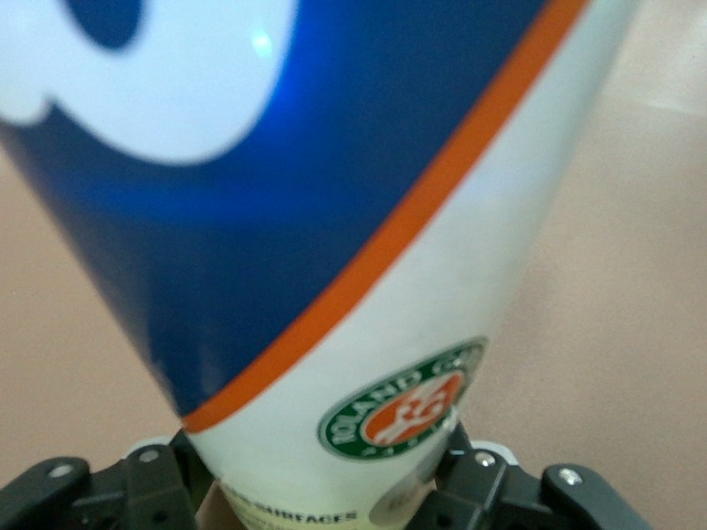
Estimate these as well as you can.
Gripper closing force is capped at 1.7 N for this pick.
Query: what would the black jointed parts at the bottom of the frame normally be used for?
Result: They're gripper fingers, used to grasp and hold objects.
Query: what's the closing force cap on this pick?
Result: 1.7 N
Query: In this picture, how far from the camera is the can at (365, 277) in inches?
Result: ~2.5 inches
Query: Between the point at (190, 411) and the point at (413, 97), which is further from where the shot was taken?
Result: the point at (190, 411)
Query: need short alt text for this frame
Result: Gripper around a blue and white container
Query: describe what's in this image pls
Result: A blue, white and orange container with a Roland Garros logo sits between black gripper fingers, over a plain beige-pink surface.
